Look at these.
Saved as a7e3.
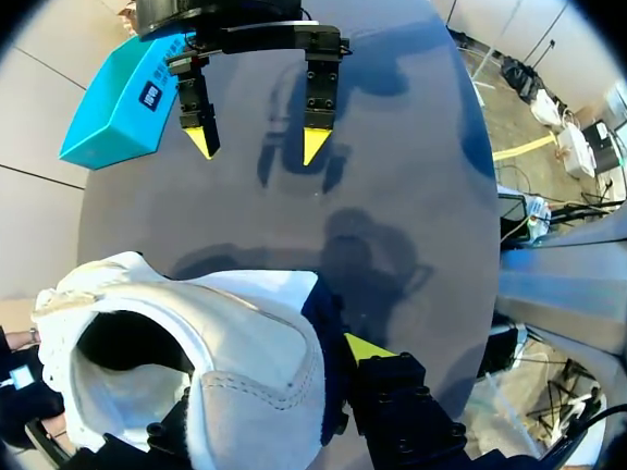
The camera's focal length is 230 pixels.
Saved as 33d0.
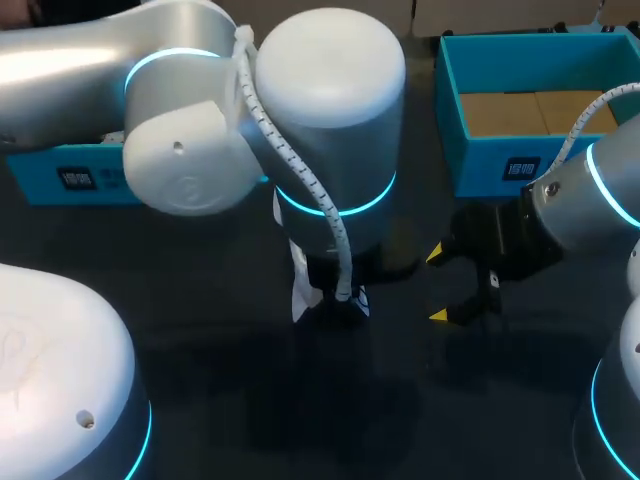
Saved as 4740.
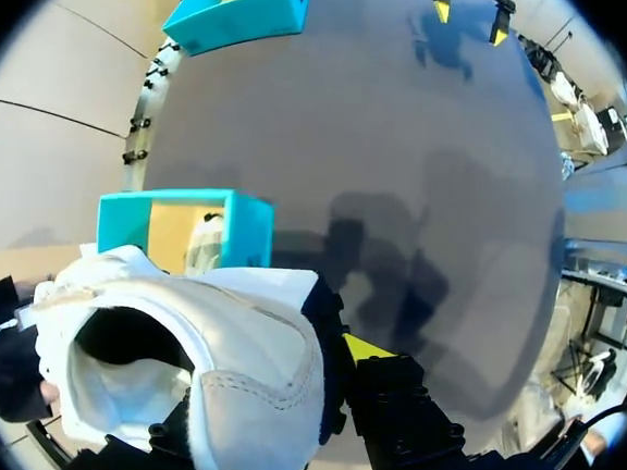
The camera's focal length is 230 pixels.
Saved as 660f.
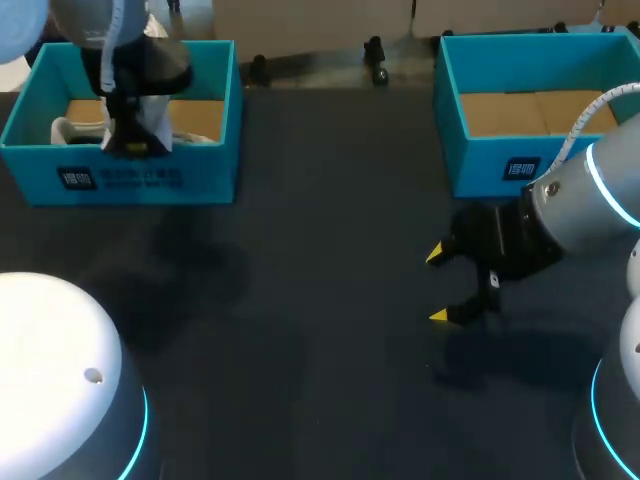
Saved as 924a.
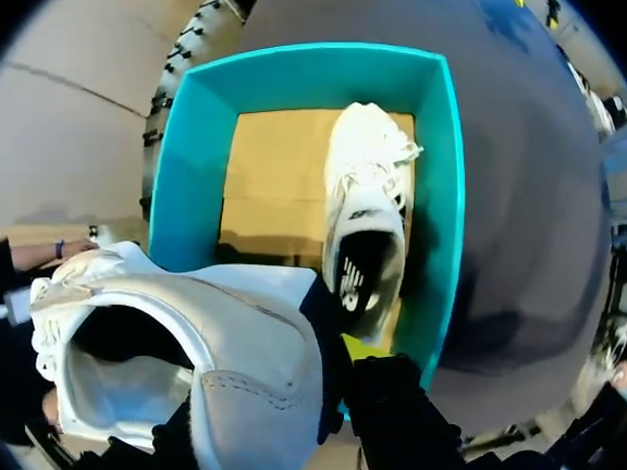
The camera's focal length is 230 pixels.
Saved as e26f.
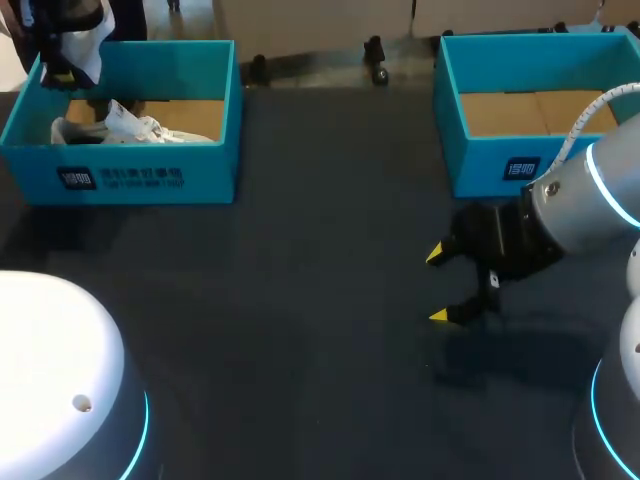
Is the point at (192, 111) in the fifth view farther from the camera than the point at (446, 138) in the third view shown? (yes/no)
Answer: No
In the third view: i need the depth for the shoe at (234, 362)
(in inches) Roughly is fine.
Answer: About 2 inches
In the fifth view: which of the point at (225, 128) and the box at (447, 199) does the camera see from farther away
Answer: The point at (225, 128)
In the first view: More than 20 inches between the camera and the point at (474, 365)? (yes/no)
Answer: No
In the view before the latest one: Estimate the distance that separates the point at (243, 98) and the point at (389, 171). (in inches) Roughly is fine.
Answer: About 9 inches
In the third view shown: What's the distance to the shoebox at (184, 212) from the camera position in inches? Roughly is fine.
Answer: About 15 inches
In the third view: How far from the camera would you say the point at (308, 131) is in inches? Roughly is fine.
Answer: About 14 inches
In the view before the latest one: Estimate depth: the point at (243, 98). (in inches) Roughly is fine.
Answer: About 11 inches
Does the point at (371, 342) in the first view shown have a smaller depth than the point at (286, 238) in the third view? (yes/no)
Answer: Yes
